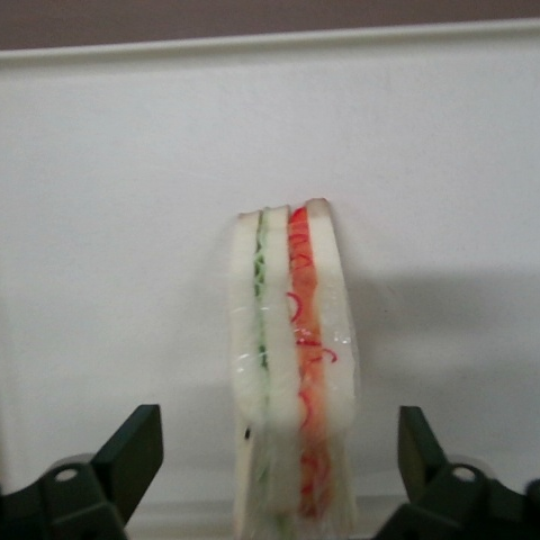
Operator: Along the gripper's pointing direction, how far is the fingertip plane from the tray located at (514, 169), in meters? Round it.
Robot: The tray located at (514, 169): 0.07 meters.
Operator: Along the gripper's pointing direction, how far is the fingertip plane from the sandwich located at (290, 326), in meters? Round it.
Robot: The sandwich located at (290, 326): 0.01 meters.
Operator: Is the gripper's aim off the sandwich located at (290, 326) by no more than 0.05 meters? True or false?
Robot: True
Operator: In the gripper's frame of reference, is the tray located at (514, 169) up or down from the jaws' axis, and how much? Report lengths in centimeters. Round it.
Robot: Move 10 centimeters up.
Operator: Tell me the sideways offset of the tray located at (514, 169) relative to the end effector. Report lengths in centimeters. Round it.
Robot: Roughly 11 centimeters to the right.
